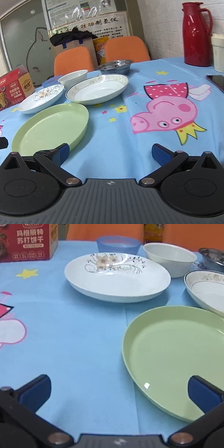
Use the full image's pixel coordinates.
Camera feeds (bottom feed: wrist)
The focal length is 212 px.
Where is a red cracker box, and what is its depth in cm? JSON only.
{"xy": [9, 232], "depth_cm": 37.9}
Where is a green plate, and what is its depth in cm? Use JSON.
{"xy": [194, 358], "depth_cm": 23.3}
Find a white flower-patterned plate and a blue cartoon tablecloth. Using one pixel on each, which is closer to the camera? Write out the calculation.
White flower-patterned plate: pixel (118, 278), depth ≈ 38.3 cm
Blue cartoon tablecloth: pixel (58, 336), depth ≈ 24.4 cm
Depths: 24.4 < 38.3
Closer: blue cartoon tablecloth
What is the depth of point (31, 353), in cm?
21.7
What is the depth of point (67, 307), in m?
0.294
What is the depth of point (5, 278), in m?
0.353
